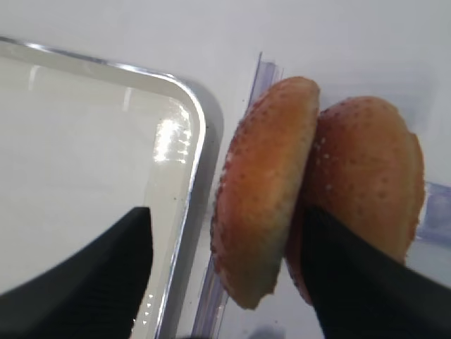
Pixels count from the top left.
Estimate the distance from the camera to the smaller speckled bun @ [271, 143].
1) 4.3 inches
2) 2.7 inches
1) 4.3 inches
